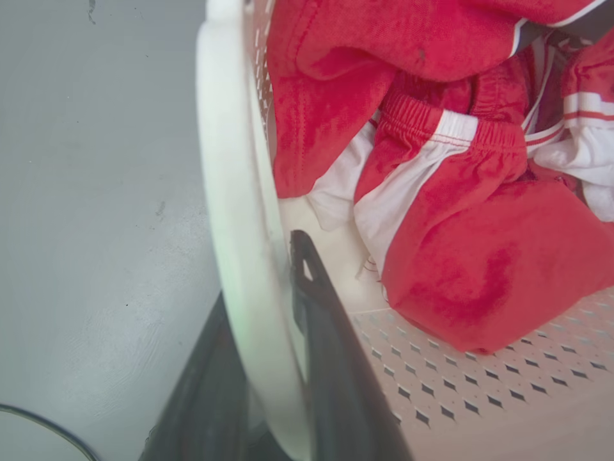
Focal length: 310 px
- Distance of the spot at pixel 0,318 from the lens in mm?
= 364
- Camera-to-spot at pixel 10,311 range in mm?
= 367
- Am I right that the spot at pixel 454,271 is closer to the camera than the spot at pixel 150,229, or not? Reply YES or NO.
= YES
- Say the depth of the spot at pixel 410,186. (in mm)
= 220
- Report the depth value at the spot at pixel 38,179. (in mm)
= 376
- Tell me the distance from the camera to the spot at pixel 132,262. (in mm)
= 399
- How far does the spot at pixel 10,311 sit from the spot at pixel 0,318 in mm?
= 16
